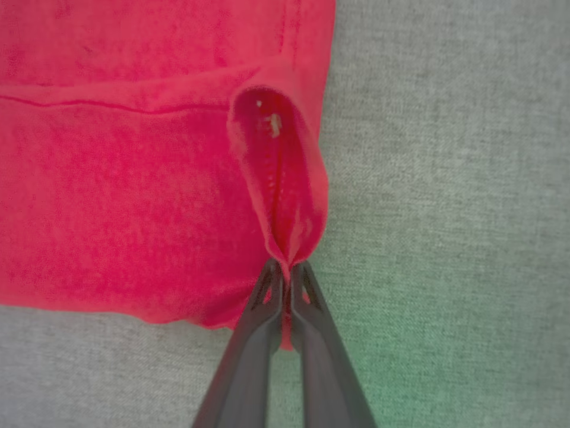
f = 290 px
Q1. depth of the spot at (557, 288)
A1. 98 mm.

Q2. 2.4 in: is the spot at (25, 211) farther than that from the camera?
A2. Yes.

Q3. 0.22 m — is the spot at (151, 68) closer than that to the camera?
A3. Yes.

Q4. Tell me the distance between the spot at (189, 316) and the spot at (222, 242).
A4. 29 mm.

